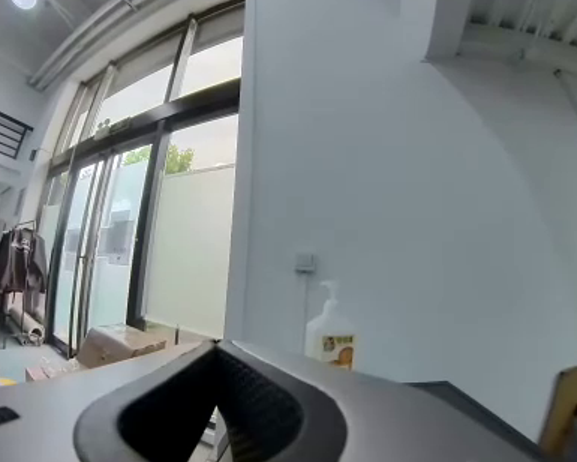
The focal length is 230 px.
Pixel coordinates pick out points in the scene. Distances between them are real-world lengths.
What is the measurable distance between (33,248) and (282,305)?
2.999m

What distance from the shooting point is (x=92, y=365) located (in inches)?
36.15

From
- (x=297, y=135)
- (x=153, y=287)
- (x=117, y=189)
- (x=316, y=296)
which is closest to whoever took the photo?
(x=316, y=296)

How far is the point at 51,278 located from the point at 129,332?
1.891 metres

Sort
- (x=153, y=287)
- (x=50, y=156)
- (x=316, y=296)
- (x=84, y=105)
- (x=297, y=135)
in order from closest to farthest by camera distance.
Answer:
(x=316, y=296)
(x=297, y=135)
(x=153, y=287)
(x=50, y=156)
(x=84, y=105)

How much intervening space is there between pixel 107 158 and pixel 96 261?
126.2cm

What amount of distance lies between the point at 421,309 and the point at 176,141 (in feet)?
7.356

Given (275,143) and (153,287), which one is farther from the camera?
(153,287)

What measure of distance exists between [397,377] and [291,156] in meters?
1.174

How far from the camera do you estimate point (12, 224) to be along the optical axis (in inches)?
74.88

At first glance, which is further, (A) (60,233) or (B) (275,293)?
(A) (60,233)

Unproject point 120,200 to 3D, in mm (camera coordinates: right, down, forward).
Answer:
(-1676, -330, 1875)

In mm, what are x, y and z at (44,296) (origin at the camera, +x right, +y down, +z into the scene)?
(-3177, 917, 1837)

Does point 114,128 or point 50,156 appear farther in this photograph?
point 50,156

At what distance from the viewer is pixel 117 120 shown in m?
2.221

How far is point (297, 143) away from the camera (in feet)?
4.056

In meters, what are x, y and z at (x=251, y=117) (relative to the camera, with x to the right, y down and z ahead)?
(-0.205, -0.706, 1.327)

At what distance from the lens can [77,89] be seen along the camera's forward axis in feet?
8.961

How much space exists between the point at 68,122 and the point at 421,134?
16.267 ft

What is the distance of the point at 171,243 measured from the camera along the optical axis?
5.341 feet

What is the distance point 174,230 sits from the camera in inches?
64.89

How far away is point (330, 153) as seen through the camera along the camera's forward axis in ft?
3.902

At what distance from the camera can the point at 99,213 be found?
1.892 meters
